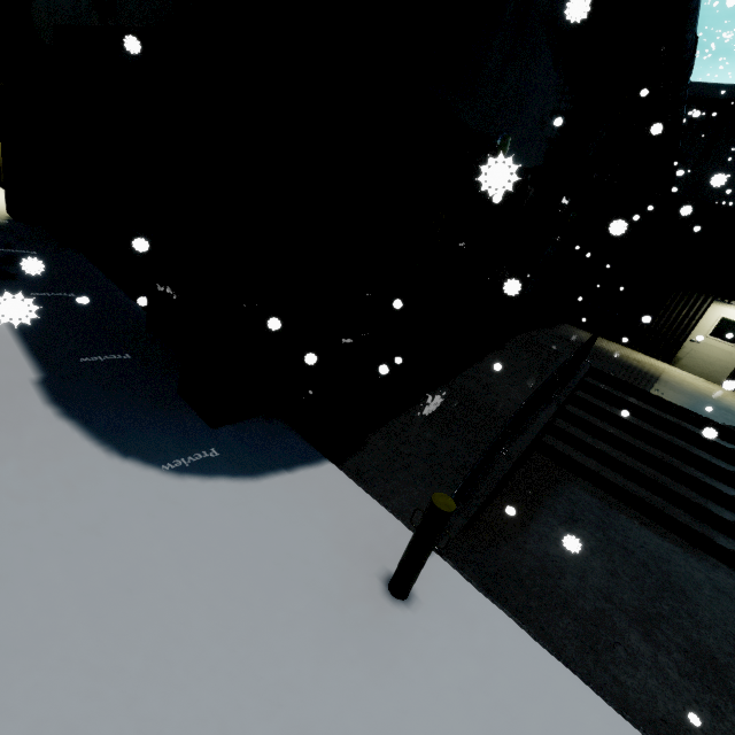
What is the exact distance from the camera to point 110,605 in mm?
2707

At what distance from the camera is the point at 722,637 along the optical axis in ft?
14.3

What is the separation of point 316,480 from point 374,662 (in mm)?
1991

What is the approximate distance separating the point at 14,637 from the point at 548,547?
17.5ft

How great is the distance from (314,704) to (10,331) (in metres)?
6.27

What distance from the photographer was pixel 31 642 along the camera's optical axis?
240 cm

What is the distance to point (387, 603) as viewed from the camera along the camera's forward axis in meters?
3.39

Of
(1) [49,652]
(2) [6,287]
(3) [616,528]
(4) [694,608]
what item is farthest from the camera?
(2) [6,287]

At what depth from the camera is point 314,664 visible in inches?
109

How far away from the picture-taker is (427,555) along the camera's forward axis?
3.23m

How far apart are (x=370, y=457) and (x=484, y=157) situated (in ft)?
21.0

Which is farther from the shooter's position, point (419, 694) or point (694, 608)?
point (694, 608)

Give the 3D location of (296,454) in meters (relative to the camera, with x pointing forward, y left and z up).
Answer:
(4.84, 0.93, -1.14)

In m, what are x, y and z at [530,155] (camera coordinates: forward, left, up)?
(8.95, -3.96, 5.16)

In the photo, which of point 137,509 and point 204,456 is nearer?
point 137,509

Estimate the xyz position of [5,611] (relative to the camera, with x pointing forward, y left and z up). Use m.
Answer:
(2.50, 2.47, -1.66)

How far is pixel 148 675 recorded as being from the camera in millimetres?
2426

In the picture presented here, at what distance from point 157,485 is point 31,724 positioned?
6.17 feet

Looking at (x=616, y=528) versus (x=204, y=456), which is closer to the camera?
(x=204, y=456)

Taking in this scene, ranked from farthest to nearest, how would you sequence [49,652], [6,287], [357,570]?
[6,287], [357,570], [49,652]

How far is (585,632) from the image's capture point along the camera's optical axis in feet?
12.6

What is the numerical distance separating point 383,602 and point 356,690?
75 cm

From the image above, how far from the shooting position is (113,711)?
2.23 meters
